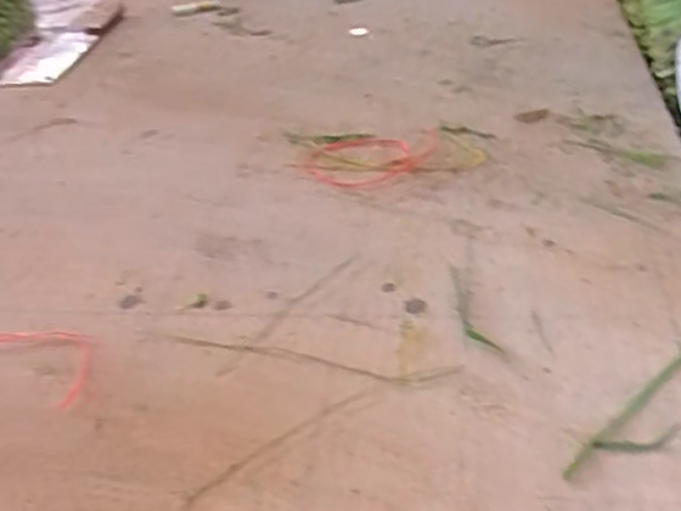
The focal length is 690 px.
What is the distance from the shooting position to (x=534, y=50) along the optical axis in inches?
35.20

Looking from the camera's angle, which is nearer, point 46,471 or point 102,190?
point 46,471

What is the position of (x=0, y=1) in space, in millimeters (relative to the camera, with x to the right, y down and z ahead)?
(-771, -577, 1618)

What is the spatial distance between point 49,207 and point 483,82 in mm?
522

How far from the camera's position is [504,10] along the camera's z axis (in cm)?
101.6

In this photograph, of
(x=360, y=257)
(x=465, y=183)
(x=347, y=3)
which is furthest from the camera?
(x=347, y=3)

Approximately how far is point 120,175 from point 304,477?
45.8cm

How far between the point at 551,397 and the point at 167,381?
0.272 m

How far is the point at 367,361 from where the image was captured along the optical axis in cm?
49.2

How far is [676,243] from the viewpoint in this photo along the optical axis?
548 mm

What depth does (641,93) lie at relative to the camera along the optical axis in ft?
2.438

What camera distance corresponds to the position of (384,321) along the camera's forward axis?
1.726 feet

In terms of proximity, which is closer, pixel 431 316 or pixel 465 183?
pixel 431 316

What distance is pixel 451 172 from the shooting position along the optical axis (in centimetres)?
68.9

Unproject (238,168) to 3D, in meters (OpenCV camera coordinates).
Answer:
(-0.109, -0.094, 0.748)

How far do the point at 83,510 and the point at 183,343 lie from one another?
144 millimetres

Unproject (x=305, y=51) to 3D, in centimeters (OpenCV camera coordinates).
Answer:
(-5.0, -29.6, 100.3)

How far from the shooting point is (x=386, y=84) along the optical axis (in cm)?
86.6

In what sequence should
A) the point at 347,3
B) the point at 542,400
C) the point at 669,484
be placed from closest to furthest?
1. the point at 669,484
2. the point at 542,400
3. the point at 347,3

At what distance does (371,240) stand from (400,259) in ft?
0.127

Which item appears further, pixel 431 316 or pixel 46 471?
pixel 431 316

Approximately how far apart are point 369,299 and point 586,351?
0.171 m

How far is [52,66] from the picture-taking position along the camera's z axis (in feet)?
3.386
